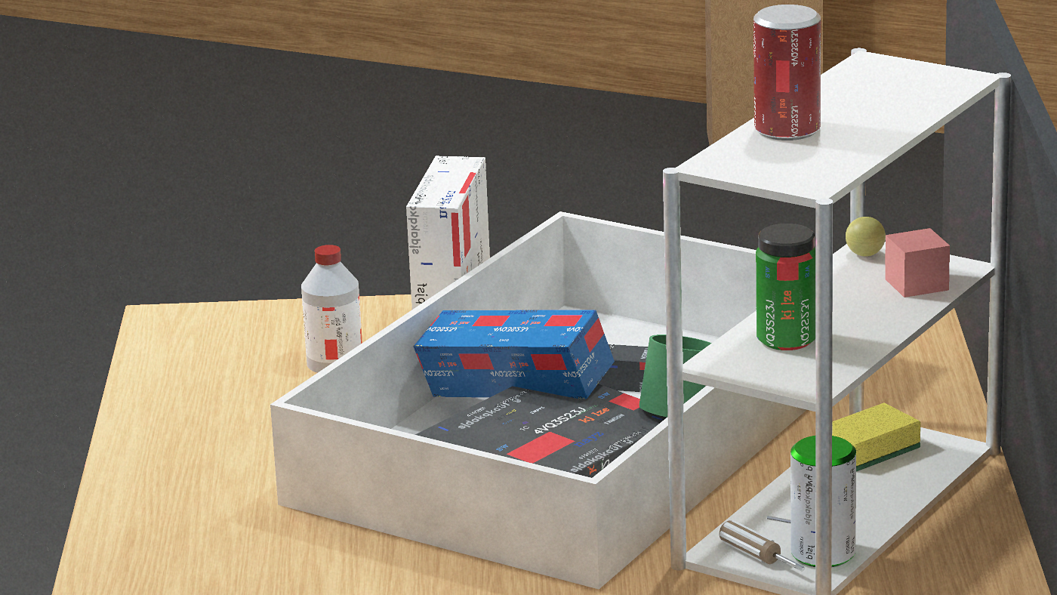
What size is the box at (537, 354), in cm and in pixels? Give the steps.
Real size ~ 22.2 cm
Opposite edges: (416, 354), (611, 354)
Apparent size = 611 - 416 = 195 px
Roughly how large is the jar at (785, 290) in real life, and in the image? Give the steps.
Real size ~ 12.7 cm
Opposite edges: (785, 223), (785, 349)
Apparent size = 349 - 223 = 126 px
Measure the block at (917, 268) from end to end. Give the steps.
Real size ~ 6.9 cm
Opposite edges: (917, 230), (917, 294)
Apparent size = 294 - 230 = 64 px
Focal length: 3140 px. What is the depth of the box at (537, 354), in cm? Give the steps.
Depth = focal length * real size / apparent size = 3140 * 22.2 / 195 = 357.5 cm
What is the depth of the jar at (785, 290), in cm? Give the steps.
Depth = focal length * real size / apparent size = 3140 * 12.7 / 126 = 316.5 cm
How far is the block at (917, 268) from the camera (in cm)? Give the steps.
Depth = focal length * real size / apparent size = 3140 * 6.9 / 64 = 338.5 cm
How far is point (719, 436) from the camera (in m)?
3.37
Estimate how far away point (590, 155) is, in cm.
663.6
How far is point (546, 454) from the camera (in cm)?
332.7
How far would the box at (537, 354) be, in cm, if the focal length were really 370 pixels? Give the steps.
Depth = focal length * real size / apparent size = 370 * 22.2 / 195 = 42.1 cm
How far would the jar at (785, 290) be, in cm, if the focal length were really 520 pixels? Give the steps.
Depth = focal length * real size / apparent size = 520 * 12.7 / 126 = 52.4 cm
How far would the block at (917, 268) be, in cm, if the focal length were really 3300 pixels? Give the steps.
Depth = focal length * real size / apparent size = 3300 * 6.9 / 64 = 355.8 cm
